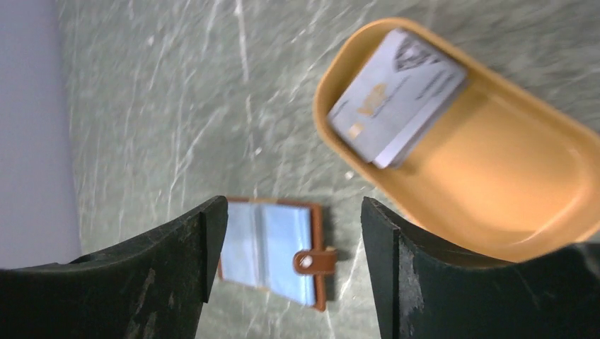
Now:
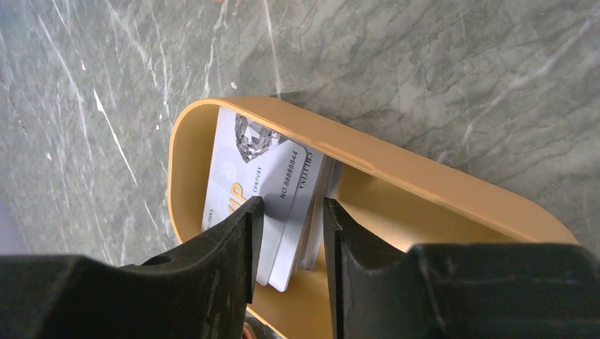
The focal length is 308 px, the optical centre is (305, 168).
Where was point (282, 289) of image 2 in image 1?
[382, 167]
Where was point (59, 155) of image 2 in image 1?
[164, 42]
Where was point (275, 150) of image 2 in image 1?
[425, 67]
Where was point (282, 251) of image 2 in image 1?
[399, 137]
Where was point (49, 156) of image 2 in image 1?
[151, 40]
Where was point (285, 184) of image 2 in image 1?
[423, 91]
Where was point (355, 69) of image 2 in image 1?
[489, 37]
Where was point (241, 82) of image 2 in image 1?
hidden
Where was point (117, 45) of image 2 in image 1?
out of view
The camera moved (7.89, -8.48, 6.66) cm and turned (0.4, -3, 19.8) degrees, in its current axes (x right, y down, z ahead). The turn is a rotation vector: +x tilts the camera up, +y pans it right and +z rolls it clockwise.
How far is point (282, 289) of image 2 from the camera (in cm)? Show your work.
Match in image 1: (382, 167)
Lens distortion: small
With the camera's turn undone = (382, 167) rotated by (-0.4, 3, -19.8) degrees = (394, 140)
Disparity in y = 140 − 289 = -149 px
Pixels from centre = 140 − 168 = -28 px
Depth = (focal length × move down − pixels from centre × move ahead) / disparity = (308 × (-8.48) − (-28) × 6.66) / (-149) = (-2611.84 − (-186.48)) / (-149) = -2425.36 / (-149) = 16.3 cm
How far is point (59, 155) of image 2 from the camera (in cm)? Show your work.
Match in image 1: (164, 42)
Lens distortion: small
With the camera's turn undone = (164, 42) rotated by (-0.4, 3, -19.8) degrees = (150, 99)
Disparity in x = 150 − 59 = 91 px
Pixels from centre = 150 − 305 = -155 px
Depth = (focal length × move right − pixels from centre × move ahead) / disparity = (308 × 7.89 − (-155) × 6.66) / 91 = (2430.12 − (-1032.3)) / 91 = 3462.42 / 91 = 38.0 cm
